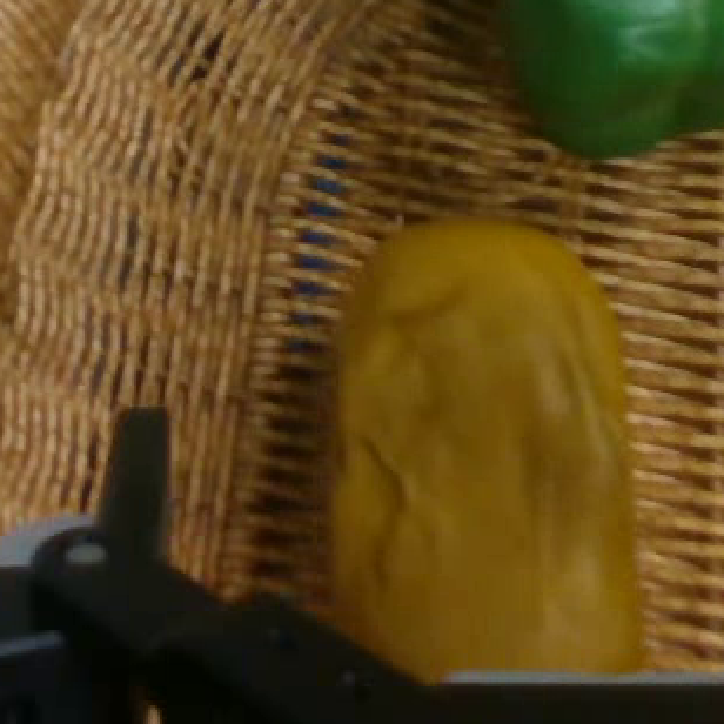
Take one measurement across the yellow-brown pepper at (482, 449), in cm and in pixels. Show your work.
Physical size ≈ 4.6 cm
Edge pixels: (335, 455), (631, 443)
Apparent size = √((631 - 335)² + (455 - 443)²) = 296 px
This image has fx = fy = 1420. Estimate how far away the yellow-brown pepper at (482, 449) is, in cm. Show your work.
Distance = focal length · physical size / apparent size = 1420 · 4.6 / 296 = 22.1 cm
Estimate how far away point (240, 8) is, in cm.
29.1
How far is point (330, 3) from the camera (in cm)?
29.8
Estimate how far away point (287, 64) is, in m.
0.29
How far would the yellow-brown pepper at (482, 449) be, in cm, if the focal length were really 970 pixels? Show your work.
Distance = focal length · physical size / apparent size = 970 · 4.6 / 296 = 15.1 cm
